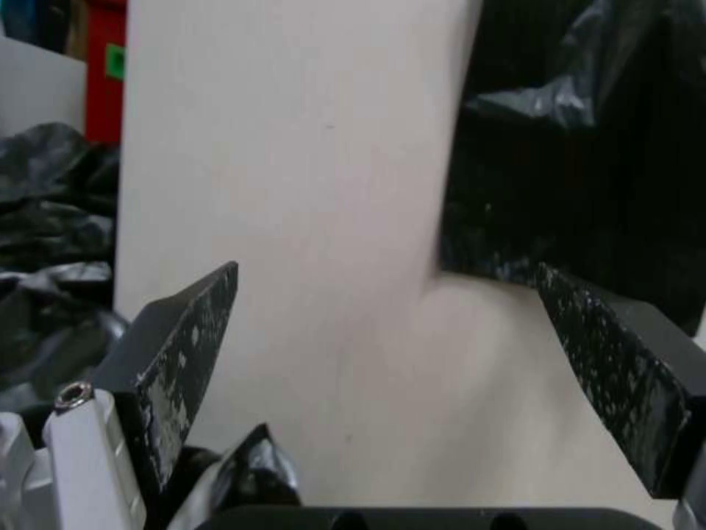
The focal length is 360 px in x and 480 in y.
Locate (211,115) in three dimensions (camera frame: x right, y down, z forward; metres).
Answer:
(-0.183, -0.148, 0.470)

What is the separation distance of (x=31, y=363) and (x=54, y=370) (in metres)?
0.019

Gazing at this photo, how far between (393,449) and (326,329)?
170 mm

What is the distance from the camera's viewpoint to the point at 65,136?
53.7cm

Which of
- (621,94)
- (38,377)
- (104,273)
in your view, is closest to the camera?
(38,377)

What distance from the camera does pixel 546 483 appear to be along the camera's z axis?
0.522 m

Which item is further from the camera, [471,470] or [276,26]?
[471,470]

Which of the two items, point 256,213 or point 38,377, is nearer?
point 38,377

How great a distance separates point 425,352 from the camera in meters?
0.504

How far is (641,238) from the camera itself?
419 mm

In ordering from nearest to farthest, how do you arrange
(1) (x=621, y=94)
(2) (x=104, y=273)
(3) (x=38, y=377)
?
1. (3) (x=38, y=377)
2. (1) (x=621, y=94)
3. (2) (x=104, y=273)

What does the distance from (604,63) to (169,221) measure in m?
0.557

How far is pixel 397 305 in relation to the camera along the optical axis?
495mm

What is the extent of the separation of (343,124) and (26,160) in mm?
455

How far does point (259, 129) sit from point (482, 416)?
429 millimetres

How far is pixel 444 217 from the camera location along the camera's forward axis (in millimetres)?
466

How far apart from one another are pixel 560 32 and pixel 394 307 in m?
0.311

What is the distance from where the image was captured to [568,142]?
41.3 cm

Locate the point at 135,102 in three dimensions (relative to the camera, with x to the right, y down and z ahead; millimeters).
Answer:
(-285, -162, 473)

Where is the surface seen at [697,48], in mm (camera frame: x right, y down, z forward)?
(366, -172, 373)

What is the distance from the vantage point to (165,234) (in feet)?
1.639

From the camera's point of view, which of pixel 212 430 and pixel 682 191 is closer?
pixel 682 191

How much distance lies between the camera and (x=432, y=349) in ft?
1.649
